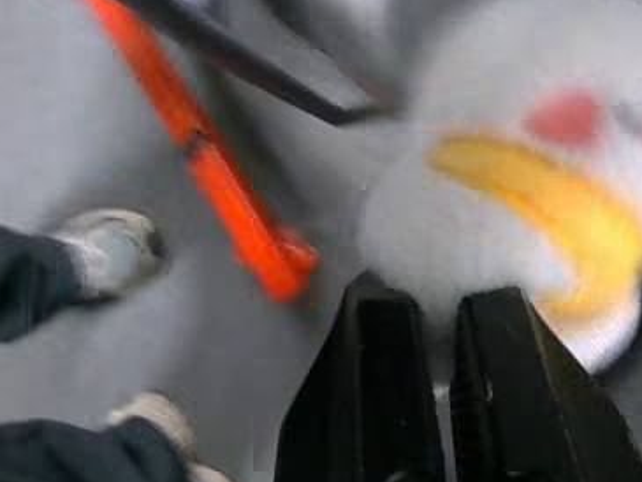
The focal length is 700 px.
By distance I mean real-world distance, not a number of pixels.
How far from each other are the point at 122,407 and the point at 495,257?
0.822 meters

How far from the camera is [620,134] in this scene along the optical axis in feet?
0.305

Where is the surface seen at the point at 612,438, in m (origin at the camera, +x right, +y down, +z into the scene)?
(0.029, 0.020, 0.069)

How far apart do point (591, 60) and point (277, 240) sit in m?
0.644

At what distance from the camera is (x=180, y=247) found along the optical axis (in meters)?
0.833

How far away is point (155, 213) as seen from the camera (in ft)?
2.754

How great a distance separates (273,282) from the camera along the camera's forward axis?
0.723 meters

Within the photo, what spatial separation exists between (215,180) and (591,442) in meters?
0.696

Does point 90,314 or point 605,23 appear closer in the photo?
point 605,23

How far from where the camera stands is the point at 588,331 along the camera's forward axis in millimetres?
90

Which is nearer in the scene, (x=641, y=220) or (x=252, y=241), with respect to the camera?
(x=641, y=220)

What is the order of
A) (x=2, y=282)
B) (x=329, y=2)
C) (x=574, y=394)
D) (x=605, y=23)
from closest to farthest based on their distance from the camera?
1. (x=574, y=394)
2. (x=605, y=23)
3. (x=329, y=2)
4. (x=2, y=282)

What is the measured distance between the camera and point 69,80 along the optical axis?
33.83 inches

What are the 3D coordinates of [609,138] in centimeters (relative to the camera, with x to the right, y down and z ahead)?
(4.0, -1.4, 9.3)

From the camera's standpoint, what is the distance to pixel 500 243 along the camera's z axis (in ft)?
0.273

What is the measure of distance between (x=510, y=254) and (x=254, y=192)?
0.697m

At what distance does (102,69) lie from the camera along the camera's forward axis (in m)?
0.848

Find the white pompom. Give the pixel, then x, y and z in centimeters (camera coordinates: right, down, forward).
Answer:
(579, 175), at (3.4, -0.9, 8.9)
